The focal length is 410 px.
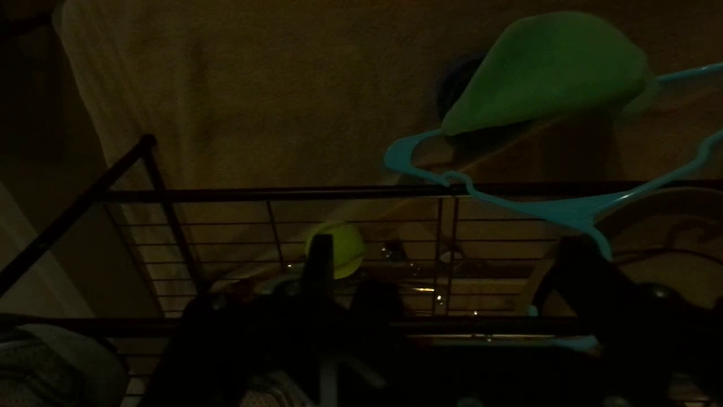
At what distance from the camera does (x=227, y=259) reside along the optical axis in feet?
2.25

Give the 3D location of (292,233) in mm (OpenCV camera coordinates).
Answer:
(-112, 43, 647)

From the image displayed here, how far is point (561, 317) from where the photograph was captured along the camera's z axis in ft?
0.96

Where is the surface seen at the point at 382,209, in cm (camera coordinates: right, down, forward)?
(2.7, 0.6, 59.7)

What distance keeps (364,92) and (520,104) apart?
18.7 cm

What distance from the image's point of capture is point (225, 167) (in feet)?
1.91

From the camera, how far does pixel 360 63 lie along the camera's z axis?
48.7 cm

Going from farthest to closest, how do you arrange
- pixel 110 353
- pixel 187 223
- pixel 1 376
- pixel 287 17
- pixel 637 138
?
1. pixel 187 223
2. pixel 637 138
3. pixel 287 17
4. pixel 110 353
5. pixel 1 376

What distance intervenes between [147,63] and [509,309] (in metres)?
0.66

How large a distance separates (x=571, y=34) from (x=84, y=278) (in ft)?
7.75

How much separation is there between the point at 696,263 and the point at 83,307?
2.53 meters

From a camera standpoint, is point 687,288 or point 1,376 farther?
point 687,288

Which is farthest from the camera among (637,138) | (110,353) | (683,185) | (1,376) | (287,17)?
(637,138)

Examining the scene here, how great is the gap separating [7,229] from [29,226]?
97 millimetres

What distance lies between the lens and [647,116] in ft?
1.68

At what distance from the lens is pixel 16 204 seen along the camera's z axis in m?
1.74

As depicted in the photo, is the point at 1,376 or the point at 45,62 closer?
the point at 1,376

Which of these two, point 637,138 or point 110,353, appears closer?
point 110,353

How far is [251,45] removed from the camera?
48.0 cm

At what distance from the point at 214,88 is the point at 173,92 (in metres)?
0.06

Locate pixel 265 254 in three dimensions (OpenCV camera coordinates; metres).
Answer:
(-0.160, 0.079, 0.672)

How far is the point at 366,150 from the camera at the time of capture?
55.6 cm

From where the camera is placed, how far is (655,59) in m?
0.47
